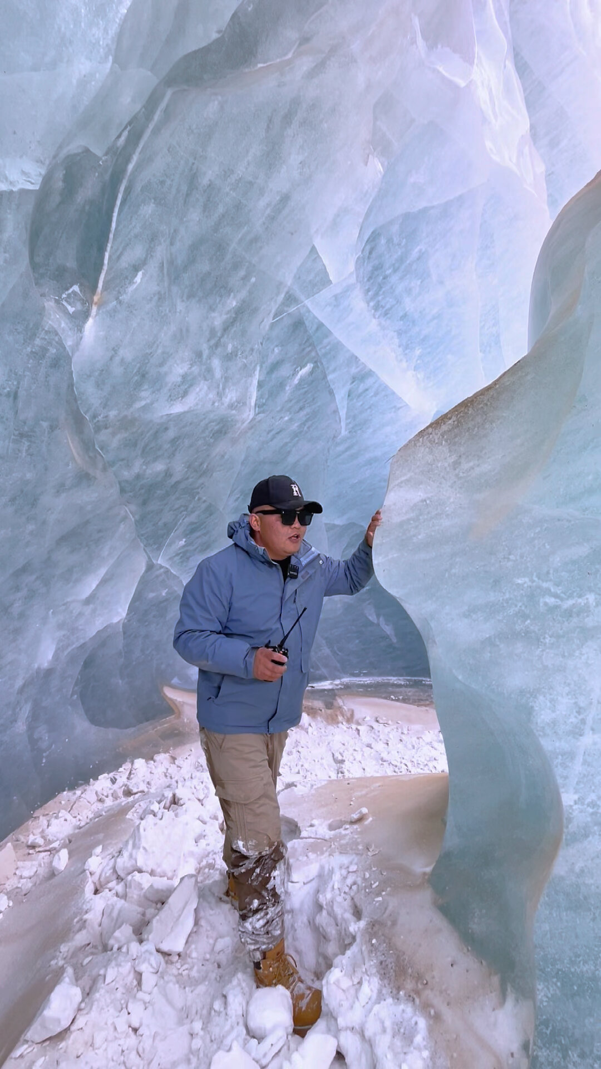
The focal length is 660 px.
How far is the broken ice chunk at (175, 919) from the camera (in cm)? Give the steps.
Edges: (194, 874), (159, 951)
Physical size ≈ 24.3 cm
Apparent size = √((194 − 159)² + (951 − 874)²) = 85 px
Depth = focal length × physical size / apparent size = 660 × 24.3 / 85 = 188.7 cm
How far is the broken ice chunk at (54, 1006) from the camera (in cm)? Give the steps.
Edges: (71, 967), (27, 1039)
Physical size ≈ 21.0 cm
Apparent size = √((71 − 27)² + (1039 − 967)²) = 84 px
Depth = focal length × physical size / apparent size = 660 × 21.0 / 84 = 165.0 cm
